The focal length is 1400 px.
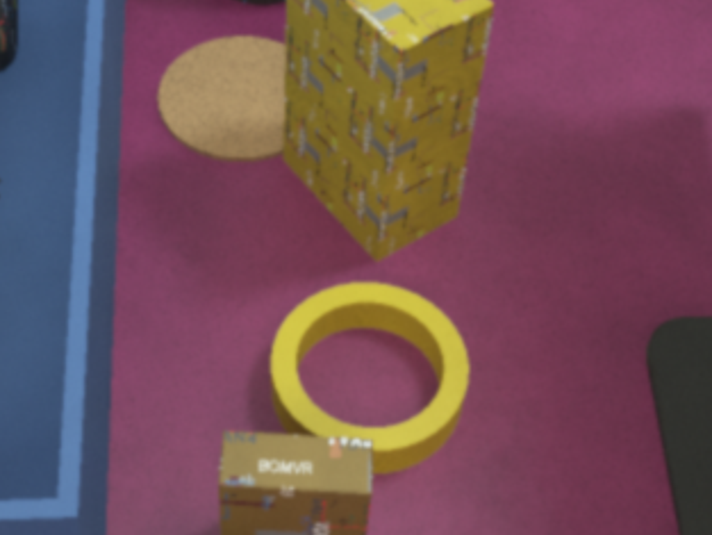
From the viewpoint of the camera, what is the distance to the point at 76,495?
56.1 cm

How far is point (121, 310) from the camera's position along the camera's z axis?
0.760 meters

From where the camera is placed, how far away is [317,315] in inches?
28.99

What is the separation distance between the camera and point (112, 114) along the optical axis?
0.775 metres

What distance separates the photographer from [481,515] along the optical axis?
2.299ft

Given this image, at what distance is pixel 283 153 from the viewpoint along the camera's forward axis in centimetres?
82.6

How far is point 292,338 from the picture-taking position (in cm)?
72.7

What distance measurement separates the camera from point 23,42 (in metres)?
0.874
